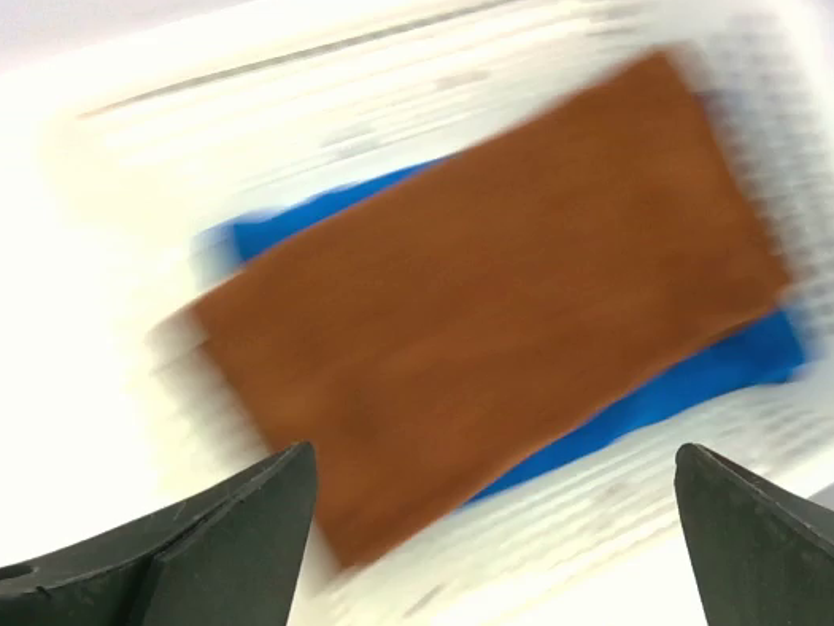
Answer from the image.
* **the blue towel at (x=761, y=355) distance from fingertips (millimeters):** 236
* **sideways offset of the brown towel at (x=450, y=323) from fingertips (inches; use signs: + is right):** -0.9
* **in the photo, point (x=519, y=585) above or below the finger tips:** below
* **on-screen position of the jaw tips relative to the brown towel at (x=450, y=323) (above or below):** below
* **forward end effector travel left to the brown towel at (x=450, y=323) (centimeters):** 14.1
